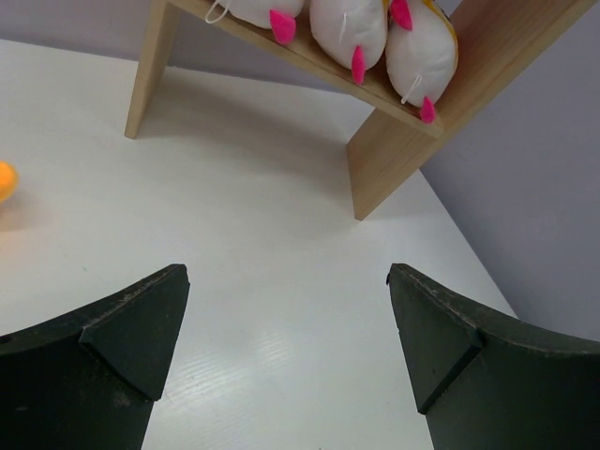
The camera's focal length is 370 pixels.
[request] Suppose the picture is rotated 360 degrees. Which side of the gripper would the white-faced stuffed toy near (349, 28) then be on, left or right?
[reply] Right
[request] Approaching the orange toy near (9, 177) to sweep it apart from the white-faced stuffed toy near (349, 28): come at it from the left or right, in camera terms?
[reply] Right
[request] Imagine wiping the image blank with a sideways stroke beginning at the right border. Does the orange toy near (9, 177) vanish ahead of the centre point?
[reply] No
